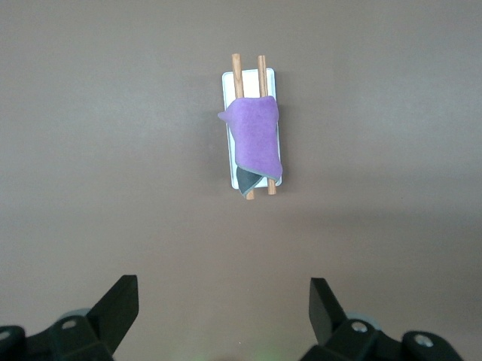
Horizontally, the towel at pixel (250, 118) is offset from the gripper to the right.
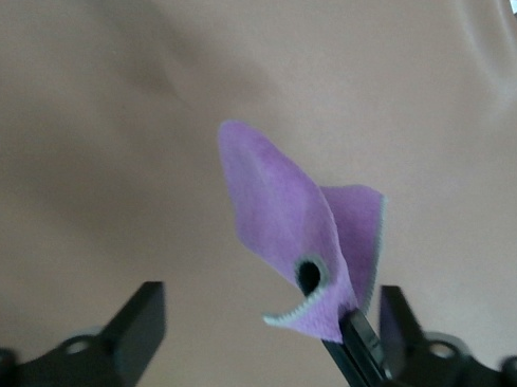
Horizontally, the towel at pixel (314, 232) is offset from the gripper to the right.
